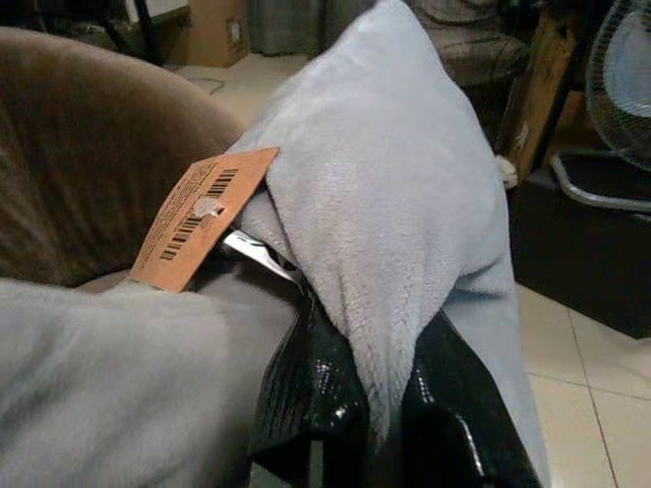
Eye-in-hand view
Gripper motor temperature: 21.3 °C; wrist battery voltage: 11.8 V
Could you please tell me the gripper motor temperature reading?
21.3 °C

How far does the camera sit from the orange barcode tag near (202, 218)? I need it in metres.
0.122m

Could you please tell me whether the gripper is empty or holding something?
Holding soft grey fabric

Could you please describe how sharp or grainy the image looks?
Somewhat grainy and soft

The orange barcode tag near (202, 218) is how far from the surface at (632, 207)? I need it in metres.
1.017m

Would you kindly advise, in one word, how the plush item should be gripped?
Gently

